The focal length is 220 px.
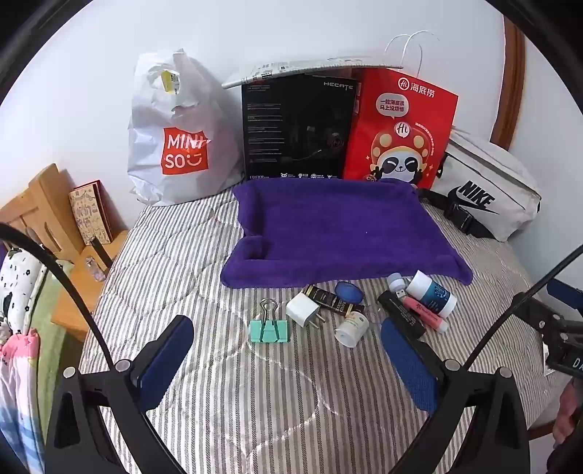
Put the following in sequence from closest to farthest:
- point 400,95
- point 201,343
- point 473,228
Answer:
1. point 201,343
2. point 400,95
3. point 473,228

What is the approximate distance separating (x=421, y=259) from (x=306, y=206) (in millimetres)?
221

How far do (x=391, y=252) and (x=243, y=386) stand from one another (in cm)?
28.4

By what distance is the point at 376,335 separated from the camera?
24.3 centimetres

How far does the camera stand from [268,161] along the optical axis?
0.424 meters

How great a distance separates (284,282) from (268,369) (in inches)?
4.37

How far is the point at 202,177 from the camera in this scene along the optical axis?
1.215ft

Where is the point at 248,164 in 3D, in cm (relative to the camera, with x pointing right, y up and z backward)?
(-8.0, 18.1, -42.5)

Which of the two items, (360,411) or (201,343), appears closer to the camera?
(360,411)

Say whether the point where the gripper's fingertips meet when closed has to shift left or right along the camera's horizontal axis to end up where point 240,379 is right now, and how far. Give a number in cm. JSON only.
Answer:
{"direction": "left", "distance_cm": 5.0}

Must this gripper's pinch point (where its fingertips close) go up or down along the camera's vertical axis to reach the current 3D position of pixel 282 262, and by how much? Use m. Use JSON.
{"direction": "up", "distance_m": 0.024}

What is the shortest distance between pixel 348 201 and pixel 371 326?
252 mm

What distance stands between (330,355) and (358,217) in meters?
0.253

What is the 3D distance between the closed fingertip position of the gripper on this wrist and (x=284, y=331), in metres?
0.118

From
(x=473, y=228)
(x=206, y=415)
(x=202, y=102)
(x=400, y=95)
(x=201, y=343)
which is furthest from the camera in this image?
(x=473, y=228)

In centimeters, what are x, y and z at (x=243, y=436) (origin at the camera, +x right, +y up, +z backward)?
(-4.4, -18.0, -16.2)

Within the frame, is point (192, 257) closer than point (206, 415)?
No

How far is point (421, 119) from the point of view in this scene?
336mm

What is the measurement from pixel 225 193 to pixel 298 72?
0.907 ft

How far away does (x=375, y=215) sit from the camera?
0.392m

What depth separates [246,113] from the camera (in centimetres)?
34.5

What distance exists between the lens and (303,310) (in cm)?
24.1

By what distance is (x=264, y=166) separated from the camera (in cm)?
43.1

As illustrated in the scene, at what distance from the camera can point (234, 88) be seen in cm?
34.7

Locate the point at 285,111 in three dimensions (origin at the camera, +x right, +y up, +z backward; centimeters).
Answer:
(-0.4, 25.8, -34.8)

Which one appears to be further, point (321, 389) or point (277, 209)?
point (277, 209)

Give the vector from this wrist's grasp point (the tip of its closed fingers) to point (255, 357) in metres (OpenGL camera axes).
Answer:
(-0.035, -0.080, -0.094)
